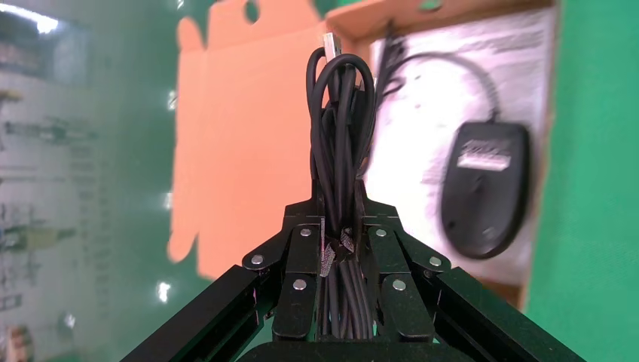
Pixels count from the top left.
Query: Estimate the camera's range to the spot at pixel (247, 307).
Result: 99 millimetres
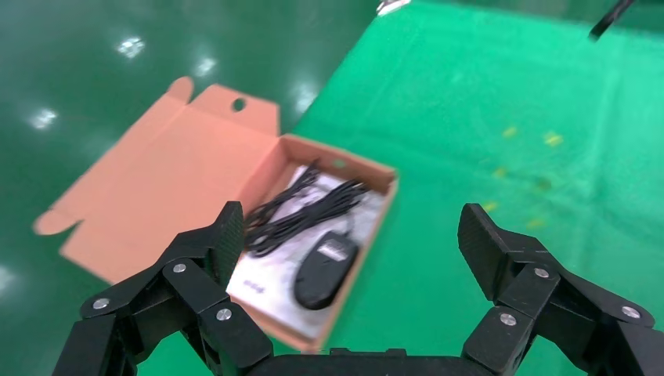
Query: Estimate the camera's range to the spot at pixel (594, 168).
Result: 412 millimetres
